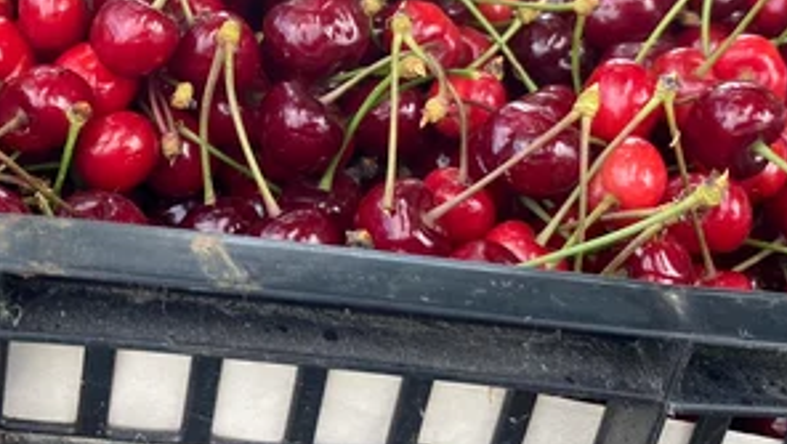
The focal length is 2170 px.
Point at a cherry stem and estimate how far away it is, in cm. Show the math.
Pixel: (636, 229)
Edges: (525, 267), (719, 192)
Size in pixels = sqrt((719 - 525)**2 + (267 - 192)**2) = 208 px
Physical size ~ 4.8 cm
Distance = focal length * physical size / size in pixels = 2170 * 4.8 / 208 = 50.1 cm
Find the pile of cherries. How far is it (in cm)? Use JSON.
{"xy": [237, 9], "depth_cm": 58.5}
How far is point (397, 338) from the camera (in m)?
0.472
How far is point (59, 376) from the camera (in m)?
0.478
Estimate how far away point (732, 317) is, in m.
0.466
